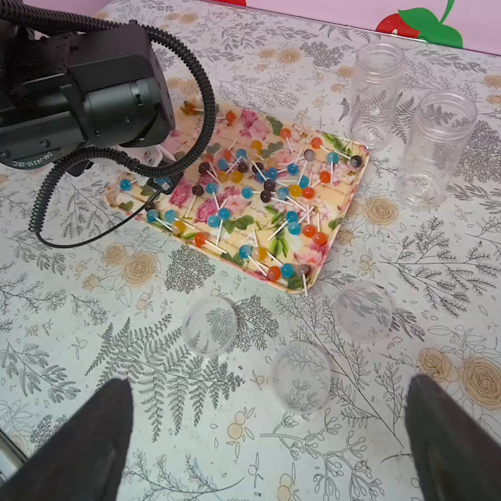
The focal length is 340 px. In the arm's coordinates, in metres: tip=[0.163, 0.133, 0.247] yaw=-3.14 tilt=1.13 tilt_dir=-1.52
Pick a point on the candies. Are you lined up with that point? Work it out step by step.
Candies: pixel (267, 197)
Spot straight below the gripper: (296, 463)
Offset right in the image ≈ -0.024 m
Offset up in the image ≈ 0.247 m
Image right, in the arm's axes = (cos(yaw), sin(yaw)) = (cos(-3.14), sin(-3.14)) = (-1.000, -0.002)
Image up, in the arm's axes = (-sin(yaw), cos(yaw)) = (0.002, -1.000)
Move = offset right × image right + offset up × image up = -0.024 × (-1.000, -0.002) + 0.247 × (0.002, -1.000) = (0.024, -0.247) m
Goal = tip + move = (0.163, 0.133) + (0.024, -0.247) = (0.187, -0.114) m
Length of the move = √(0.024² + (-0.247)²) = 0.248 m
Lined up (within 0.02 m)? 0.248 ≥ 0.02, so no
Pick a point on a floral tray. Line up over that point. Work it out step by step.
Floral tray: pixel (359, 157)
Spot straight below the gripper: (296, 463)
Offset right in the image ≈ 0.094 m
Offset up in the image ≈ 0.299 m
Image right, in the arm's axes = (cos(yaw), sin(yaw)) = (cos(-3.14), sin(-3.14)) = (-1.000, -0.002)
Image up, in the arm's axes = (-sin(yaw), cos(yaw)) = (0.002, -1.000)
Move = offset right × image right + offset up × image up = 0.094 × (-1.000, -0.002) + 0.299 × (0.002, -1.000) = (-0.093, -0.299) m
Goal = tip + move = (0.163, 0.133) + (-0.093, -0.299) = (0.070, -0.166) m
Length of the move = √((-0.093)² + (-0.299)²) = 0.313 m
Lined up to begin with (within 0.02 m)? 0.313 ≥ 0.02, so no
